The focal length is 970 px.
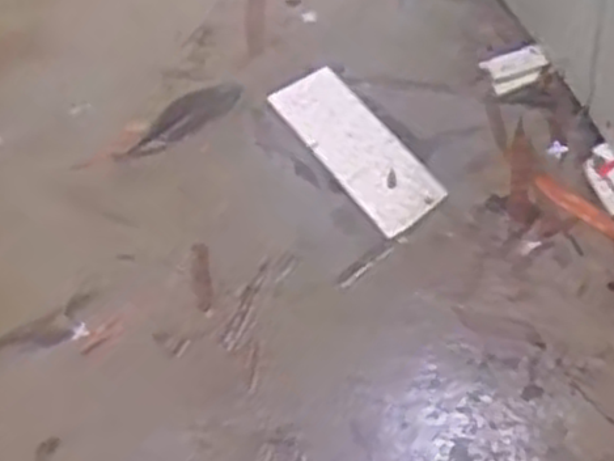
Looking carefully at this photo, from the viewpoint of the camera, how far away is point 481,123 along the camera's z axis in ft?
3.52

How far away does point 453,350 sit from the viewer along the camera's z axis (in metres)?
0.88

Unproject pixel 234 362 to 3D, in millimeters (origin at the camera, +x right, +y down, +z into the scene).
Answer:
(-67, 124, 929)

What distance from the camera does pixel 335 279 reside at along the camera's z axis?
966mm

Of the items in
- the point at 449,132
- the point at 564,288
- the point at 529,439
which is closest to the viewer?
the point at 529,439

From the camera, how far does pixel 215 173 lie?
3.589 feet

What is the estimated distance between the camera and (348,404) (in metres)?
0.87

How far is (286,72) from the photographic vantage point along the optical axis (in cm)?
119.5

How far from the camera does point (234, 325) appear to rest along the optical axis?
95.9cm

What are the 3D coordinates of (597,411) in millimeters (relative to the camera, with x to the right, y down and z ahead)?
(254, 159, 823)

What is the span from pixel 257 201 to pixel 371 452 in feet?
1.08

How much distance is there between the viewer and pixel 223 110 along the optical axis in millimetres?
1172

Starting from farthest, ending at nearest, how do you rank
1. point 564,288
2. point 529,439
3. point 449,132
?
point 449,132 → point 564,288 → point 529,439

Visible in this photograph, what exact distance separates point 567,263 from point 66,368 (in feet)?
1.63

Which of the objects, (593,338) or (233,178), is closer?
(593,338)

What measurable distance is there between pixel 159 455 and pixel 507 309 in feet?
1.12

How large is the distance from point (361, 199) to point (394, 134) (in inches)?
4.13

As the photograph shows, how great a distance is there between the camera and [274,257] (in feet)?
3.32

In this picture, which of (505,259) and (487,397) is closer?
(487,397)

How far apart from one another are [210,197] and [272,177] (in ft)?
0.24

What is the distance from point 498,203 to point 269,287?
0.821ft

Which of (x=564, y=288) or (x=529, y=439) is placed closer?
(x=529, y=439)

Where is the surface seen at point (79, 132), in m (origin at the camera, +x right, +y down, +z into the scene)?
(-0.291, -0.126, 1.307)
